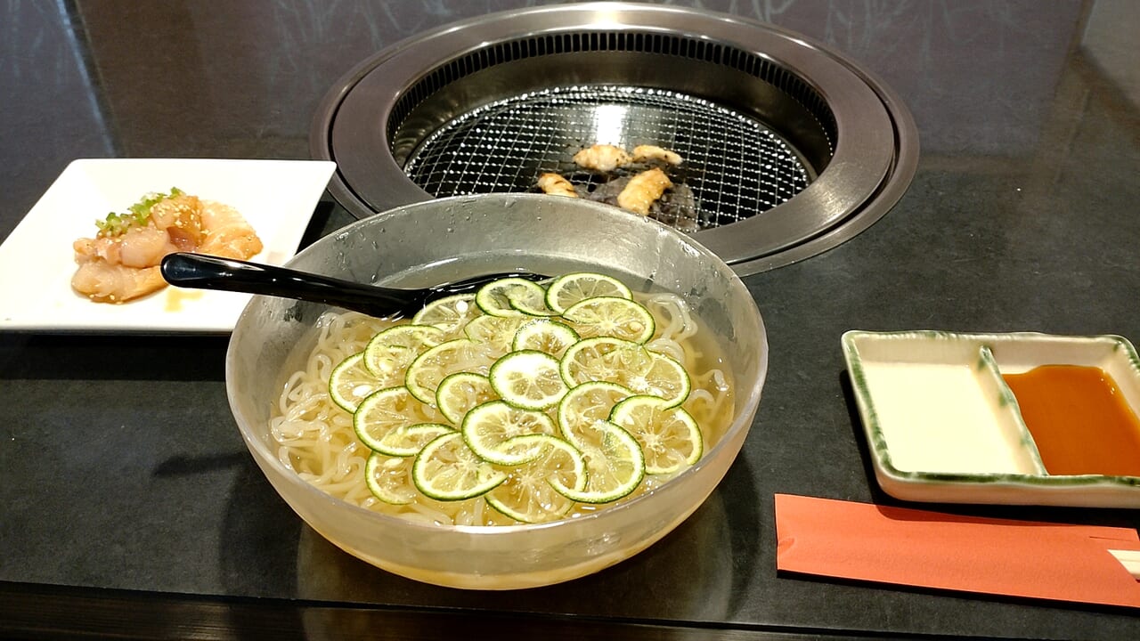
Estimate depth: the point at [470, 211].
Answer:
46.8 centimeters
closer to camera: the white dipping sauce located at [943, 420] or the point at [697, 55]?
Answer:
The white dipping sauce located at [943, 420]
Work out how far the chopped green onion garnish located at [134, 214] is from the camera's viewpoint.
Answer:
52.0 centimeters
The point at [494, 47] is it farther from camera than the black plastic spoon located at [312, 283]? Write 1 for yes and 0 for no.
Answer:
1
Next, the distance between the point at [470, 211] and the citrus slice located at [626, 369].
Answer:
10.9 centimeters
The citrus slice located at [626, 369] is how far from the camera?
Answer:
41.1 centimeters
